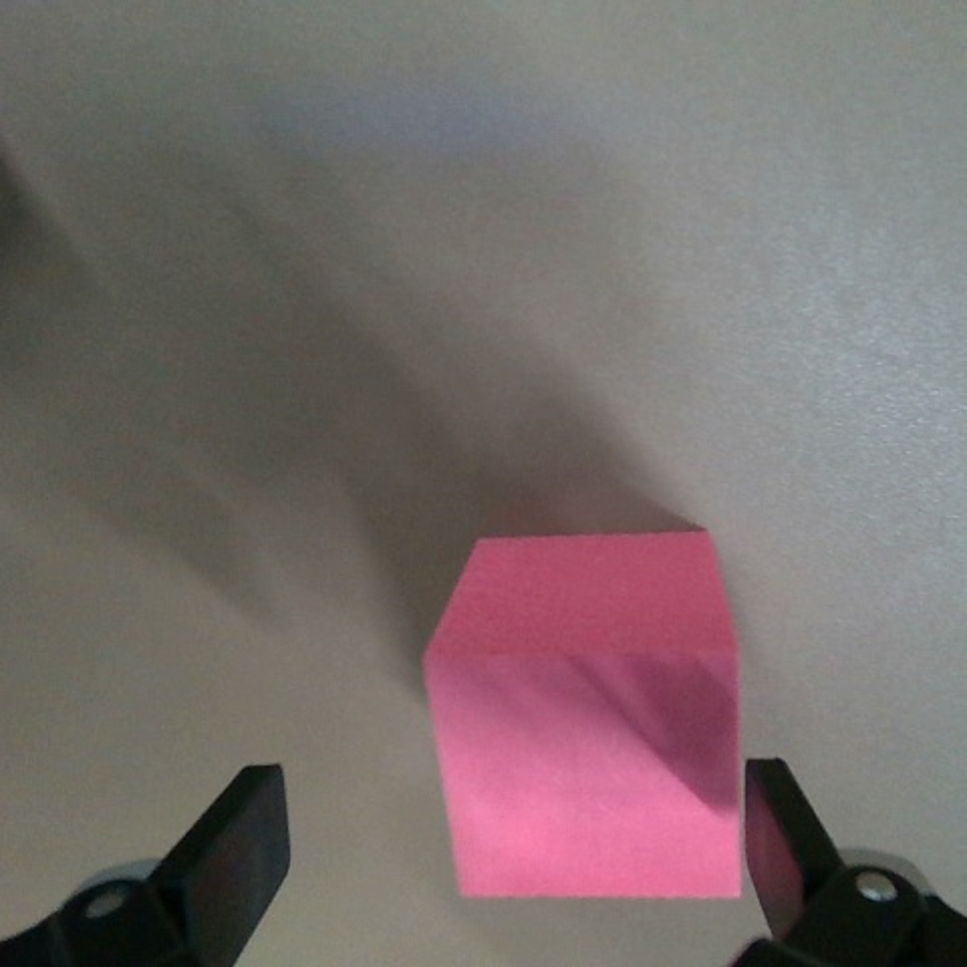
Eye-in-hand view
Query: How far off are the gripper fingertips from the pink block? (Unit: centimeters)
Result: That's about 3.6 centimeters.
